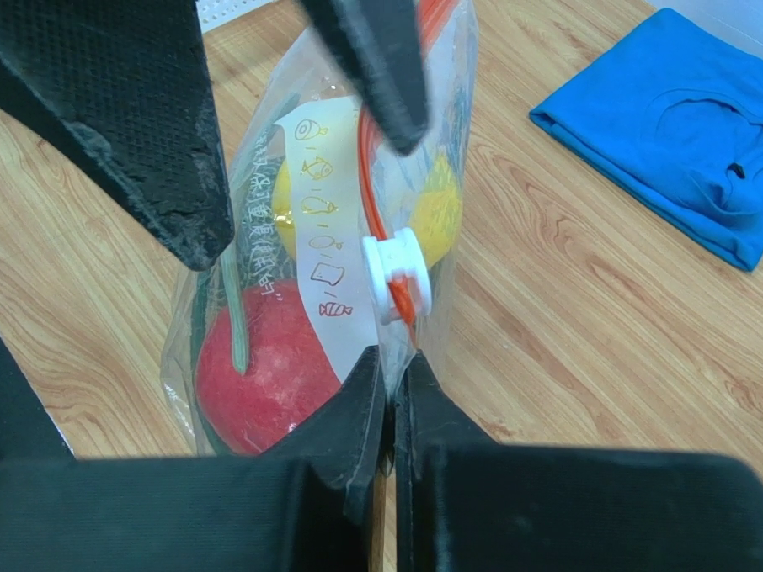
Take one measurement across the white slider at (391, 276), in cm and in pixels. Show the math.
True size ≈ 1.5 cm
Opposite edges: (371, 281), (427, 268)
Size in the image = √((427 − 371)² + (281 − 268)²) = 57 px
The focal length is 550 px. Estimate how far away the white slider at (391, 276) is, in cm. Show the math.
Distance from the camera = focal length × true size / size in the image = 550 × 1.5 / 57 = 14.5 cm
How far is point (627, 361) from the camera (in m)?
0.38
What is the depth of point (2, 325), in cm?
33.8
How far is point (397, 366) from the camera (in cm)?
13.2
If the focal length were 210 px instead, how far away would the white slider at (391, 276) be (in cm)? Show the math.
Distance from the camera = focal length × true size / size in the image = 210 × 1.5 / 57 = 5.5 cm
